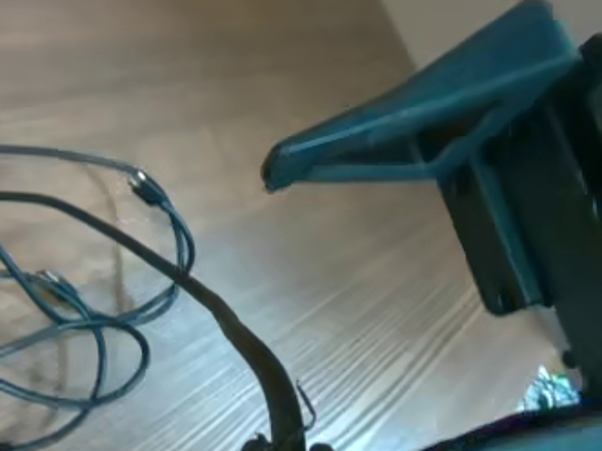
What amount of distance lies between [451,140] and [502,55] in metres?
0.034

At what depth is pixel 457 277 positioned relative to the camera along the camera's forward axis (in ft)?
2.683

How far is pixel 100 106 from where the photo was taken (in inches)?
20.75

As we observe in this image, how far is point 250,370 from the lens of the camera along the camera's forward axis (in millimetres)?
528

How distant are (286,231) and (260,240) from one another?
0.130 feet

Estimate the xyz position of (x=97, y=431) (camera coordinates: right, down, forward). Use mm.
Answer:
(-149, 151, 420)

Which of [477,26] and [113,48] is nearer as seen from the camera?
[113,48]

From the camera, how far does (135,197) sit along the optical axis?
517 mm

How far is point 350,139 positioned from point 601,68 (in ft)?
0.244

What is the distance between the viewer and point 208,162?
588mm

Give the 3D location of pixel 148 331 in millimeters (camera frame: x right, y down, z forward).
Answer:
(-125, 87, 477)

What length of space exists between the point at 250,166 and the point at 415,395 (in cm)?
32.0

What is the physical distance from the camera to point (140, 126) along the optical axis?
550mm

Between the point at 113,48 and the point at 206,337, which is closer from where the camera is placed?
the point at 206,337

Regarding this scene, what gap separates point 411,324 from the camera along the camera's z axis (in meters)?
0.711

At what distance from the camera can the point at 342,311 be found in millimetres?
638

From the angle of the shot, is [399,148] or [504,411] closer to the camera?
[399,148]
